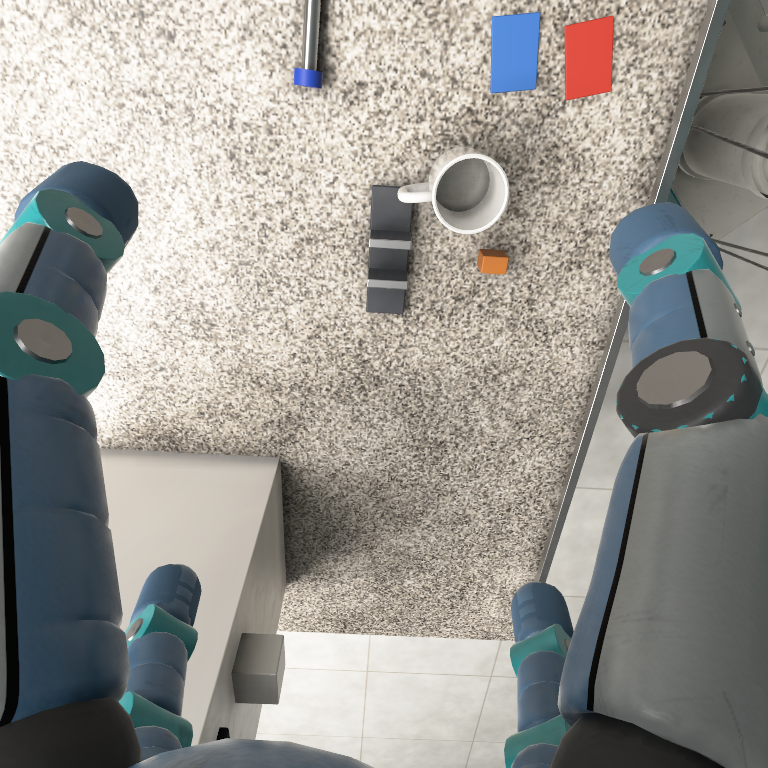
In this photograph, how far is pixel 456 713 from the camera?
8.846 feet

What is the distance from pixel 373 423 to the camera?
798 millimetres

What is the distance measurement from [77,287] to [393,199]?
0.59m

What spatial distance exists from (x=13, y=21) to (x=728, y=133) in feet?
3.64

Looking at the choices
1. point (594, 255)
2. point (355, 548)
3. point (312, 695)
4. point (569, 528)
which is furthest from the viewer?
point (312, 695)

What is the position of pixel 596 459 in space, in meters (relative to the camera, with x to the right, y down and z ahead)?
(0.760, 0.270, 1.873)

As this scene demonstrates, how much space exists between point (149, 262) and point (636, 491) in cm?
72.1

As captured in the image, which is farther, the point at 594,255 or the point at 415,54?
the point at 594,255

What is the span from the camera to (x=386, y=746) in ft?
9.39

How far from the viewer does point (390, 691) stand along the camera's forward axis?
2600 mm

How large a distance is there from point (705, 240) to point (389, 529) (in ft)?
2.85

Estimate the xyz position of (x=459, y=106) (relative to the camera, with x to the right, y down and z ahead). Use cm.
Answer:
(8.4, -31.0, 58.5)

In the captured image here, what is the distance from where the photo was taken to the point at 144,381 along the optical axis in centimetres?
76.3

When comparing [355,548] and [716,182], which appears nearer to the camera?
[355,548]

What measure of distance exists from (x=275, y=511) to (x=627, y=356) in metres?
1.30

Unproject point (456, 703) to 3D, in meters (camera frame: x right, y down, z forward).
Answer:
(0.367, 1.617, 2.651)

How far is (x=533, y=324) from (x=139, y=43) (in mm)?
565

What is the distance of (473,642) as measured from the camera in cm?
240.2

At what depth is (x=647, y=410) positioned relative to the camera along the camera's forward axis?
0.203ft

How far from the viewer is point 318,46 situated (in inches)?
21.93

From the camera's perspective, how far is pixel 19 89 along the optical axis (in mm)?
578

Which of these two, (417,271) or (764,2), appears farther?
(764,2)

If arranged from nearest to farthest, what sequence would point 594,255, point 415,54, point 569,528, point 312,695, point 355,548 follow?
point 415,54 < point 594,255 < point 355,548 < point 569,528 < point 312,695
